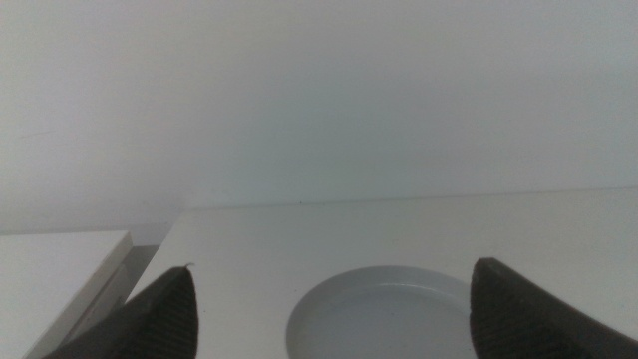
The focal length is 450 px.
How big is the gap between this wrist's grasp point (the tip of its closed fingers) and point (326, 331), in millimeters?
303

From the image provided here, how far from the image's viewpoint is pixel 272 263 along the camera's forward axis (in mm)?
519

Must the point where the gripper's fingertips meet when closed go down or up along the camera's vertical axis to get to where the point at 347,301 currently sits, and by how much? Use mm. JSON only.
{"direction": "down", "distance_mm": 88}

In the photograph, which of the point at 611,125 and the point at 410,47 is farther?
the point at 611,125

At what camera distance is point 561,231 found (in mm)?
548

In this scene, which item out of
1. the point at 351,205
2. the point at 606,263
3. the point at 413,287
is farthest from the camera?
the point at 351,205

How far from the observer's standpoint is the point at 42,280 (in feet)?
1.65

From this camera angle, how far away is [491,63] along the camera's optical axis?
0.58 m

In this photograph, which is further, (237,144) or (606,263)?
(237,144)

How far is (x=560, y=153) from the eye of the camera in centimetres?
63.6

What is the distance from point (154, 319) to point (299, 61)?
520 millimetres

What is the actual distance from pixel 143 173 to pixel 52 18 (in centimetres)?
22.1

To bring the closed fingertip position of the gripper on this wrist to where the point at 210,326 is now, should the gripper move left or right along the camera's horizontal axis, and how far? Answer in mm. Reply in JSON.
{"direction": "left", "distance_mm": 105}

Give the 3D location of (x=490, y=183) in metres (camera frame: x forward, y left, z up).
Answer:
(0.653, -0.248, -0.006)

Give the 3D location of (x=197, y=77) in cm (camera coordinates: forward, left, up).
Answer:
(58.8, 15.7, 13.3)

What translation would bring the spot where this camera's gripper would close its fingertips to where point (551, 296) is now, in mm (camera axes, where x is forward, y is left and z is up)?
(-23, -45, 6)

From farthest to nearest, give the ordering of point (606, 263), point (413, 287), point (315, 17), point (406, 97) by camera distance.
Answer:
point (406, 97)
point (315, 17)
point (606, 263)
point (413, 287)

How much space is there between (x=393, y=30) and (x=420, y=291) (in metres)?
0.32

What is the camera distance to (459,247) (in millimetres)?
527

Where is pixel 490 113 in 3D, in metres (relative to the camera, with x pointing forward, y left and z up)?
(0.611, -0.232, 0.090)

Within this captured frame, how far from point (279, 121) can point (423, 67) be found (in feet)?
0.66

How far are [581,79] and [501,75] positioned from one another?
0.348 feet

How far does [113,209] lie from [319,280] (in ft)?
1.18

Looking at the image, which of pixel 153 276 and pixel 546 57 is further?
pixel 546 57

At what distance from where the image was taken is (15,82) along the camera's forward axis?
58.7 centimetres

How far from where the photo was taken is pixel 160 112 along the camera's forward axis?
1.989 feet

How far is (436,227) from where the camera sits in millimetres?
574
